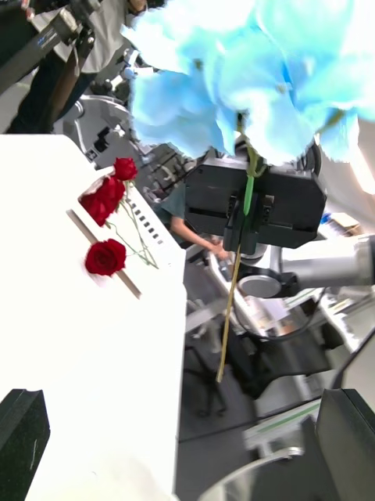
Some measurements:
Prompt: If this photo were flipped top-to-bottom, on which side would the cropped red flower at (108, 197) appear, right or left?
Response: left

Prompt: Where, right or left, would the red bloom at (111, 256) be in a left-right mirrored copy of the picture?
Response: right

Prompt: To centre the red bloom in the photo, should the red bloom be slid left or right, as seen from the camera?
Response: right

